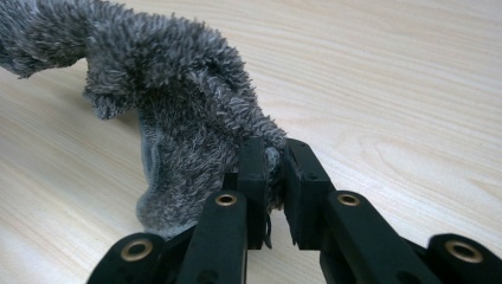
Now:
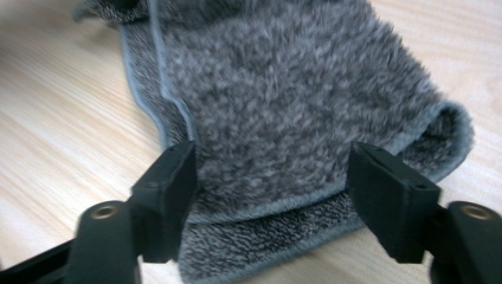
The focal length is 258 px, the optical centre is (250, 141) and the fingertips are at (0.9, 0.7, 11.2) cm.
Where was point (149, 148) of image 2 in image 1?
[125, 188]
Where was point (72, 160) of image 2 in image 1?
[65, 198]
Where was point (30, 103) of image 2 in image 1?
[32, 154]
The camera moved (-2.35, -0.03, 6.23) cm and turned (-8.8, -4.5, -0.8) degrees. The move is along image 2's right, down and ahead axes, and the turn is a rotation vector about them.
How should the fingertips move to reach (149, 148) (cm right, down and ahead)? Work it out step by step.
In image 1: (125, 188)
Lens distortion: small
Without the rotation = (125, 188) rotated by (8.8, 4.5, 0.8) degrees = (150, 145)
Disparity in y = 145 − 148 = -3 px, too small to triangulate
Estimated depth ≈ 14.5 cm
Right of the camera = (x − centre x) × depth ÷ focal length = (149 − 250) × 14.5 ÷ 258 = -5.7 cm
Down from the camera = (y − centre y) × depth ÷ focal length = (148 − 141) × 14.5 ÷ 258 = 0.4 cm
From the fingertips = (right, down, depth) − fingertips = (-5.7, 0.4, 14.5) − (0.9, 0.7, 11.2) = (-6.6, -0.3, 3.3) cm
Between the fingers? no
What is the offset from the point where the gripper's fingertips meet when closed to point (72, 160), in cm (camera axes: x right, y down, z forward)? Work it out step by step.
In image 1: (65, 198)
Lens distortion: small
Without the rotation = (65, 198) rotated by (8.8, 4.5, 0.8) degrees = (97, 153)
Disparity in x = 97 − 72 = 25 px
Pixels from centre = 97 − 250 = -153 px
Depth = (focal length × move right − pixels from centre × move ahead) ÷ disparity = (258 × (-2.35) − (-153) × 6.23) ÷ 25 = (-606.3 − (-953.19)) ÷ 25 = 346.89 ÷ 25 = 13.9 cm
Right of the camera = (x − centre x) × depth ÷ focal length = (72 − 250) × 13.9 ÷ 258 = -9.6 cm
Down from the camera = (y − centre y) × depth ÷ focal length = (160 − 141) × 13.9 ÷ 258 = 1.0 cm
From the fingertips = (right, down, depth) − fingertips = (-9.6, 1.0, 13.9) − (0.9, 0.7, 11.2) = (-10.5, 0.3, 2.7) cm
Between the fingers? no
